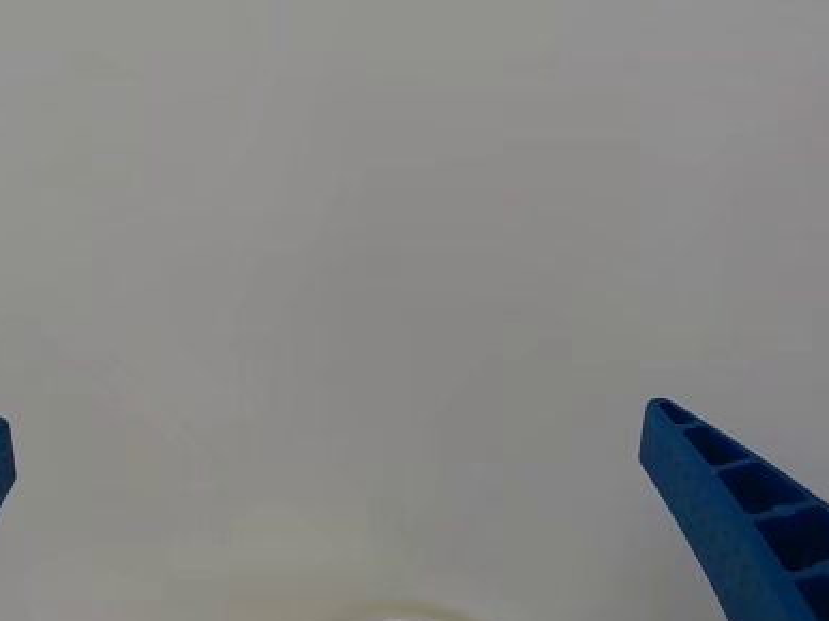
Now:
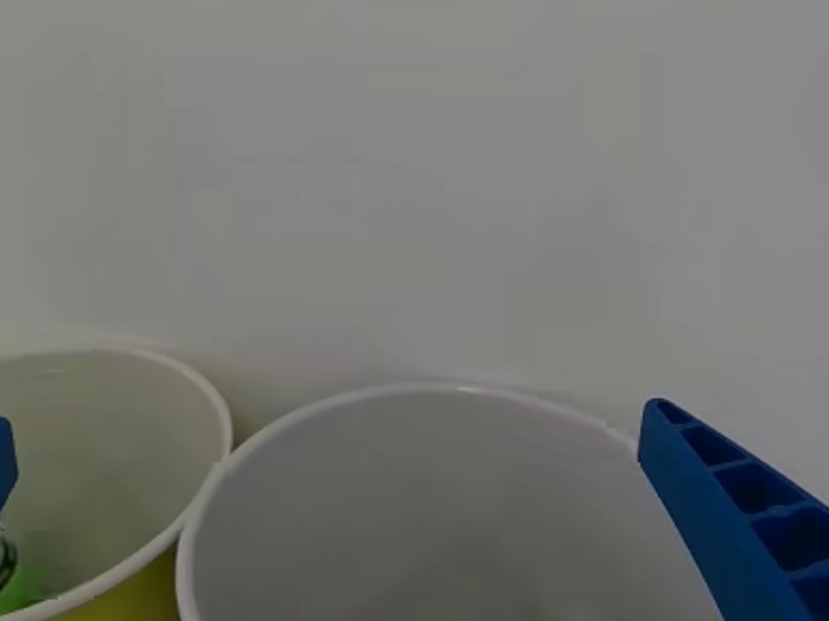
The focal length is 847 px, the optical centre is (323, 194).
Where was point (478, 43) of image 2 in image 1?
out of view
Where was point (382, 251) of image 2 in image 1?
out of view
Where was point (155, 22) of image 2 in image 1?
[653, 216]
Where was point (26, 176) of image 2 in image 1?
[386, 392]
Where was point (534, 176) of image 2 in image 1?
out of view
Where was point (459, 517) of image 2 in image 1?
out of view
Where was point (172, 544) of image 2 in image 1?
out of view
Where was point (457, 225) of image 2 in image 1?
out of view
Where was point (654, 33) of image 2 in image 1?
out of view
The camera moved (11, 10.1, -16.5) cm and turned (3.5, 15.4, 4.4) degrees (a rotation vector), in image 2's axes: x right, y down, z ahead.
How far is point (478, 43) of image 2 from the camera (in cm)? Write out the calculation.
In image 1: out of view, so can't triangulate
Estimated depth ≈ 36.4 cm
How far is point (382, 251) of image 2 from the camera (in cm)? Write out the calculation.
In image 1: out of view, so can't triangulate
Estimated depth ≈ 40.7 cm
